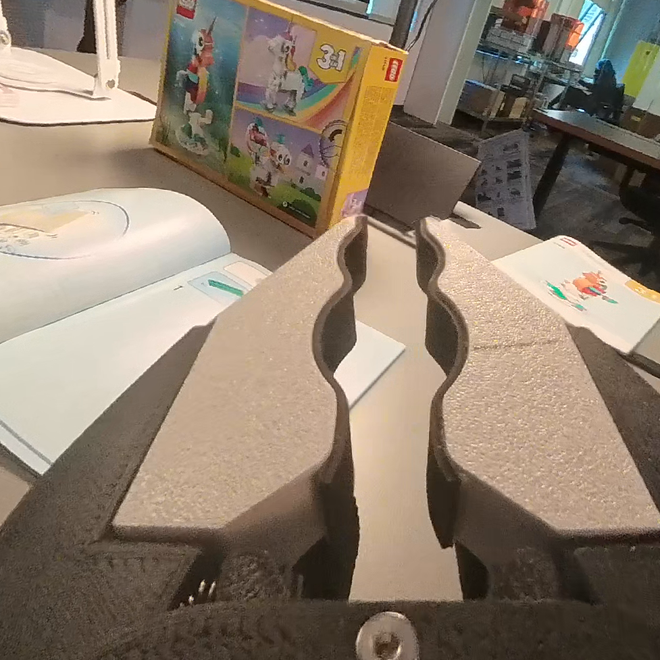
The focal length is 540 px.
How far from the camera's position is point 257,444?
79 mm

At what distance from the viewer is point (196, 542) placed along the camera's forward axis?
0.226 feet

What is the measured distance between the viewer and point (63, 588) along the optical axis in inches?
2.60

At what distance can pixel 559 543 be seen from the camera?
6.3 centimetres

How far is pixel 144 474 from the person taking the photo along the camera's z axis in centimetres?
7.7

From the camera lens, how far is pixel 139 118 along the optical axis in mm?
524

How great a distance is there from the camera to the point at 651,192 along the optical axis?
247.5 centimetres

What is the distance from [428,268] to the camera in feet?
0.385

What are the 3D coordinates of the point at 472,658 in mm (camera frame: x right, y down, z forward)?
(14, 29, 52)

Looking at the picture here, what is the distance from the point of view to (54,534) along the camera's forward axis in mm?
71
